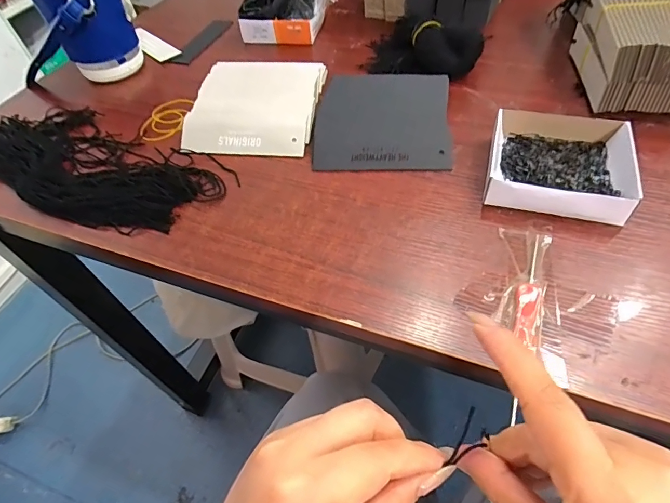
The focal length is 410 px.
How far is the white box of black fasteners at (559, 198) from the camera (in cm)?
34.8
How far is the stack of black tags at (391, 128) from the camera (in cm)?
39.9
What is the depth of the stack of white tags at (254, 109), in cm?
43.4
